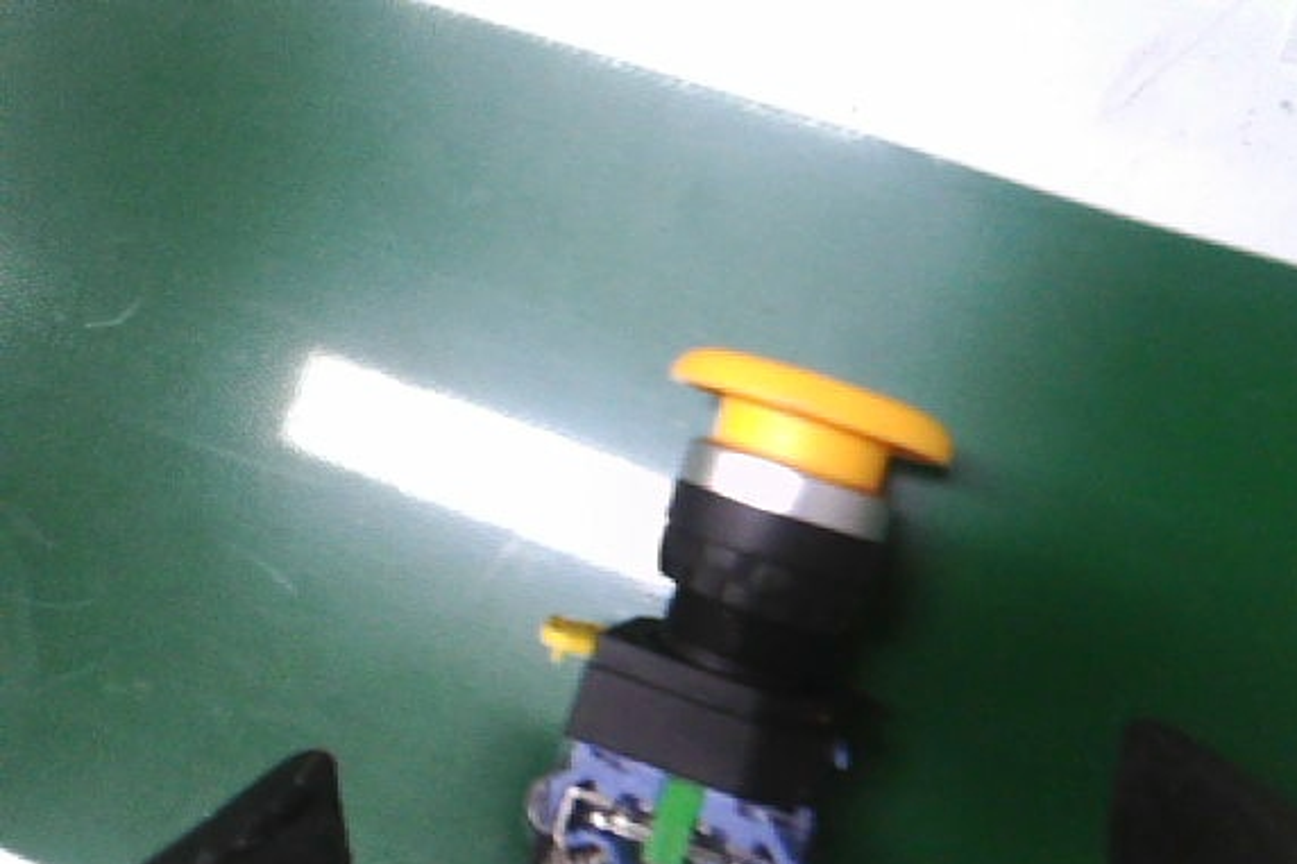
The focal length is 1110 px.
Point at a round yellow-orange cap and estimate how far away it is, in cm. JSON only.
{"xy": [799, 418], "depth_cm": 14.1}
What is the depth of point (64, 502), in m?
0.18
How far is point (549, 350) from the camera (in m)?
0.17
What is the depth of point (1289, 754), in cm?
15.8
